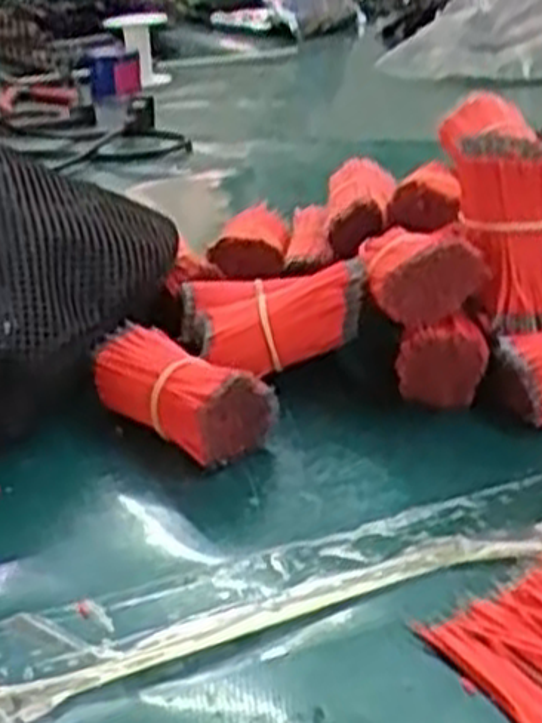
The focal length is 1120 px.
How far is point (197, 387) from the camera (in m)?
0.415
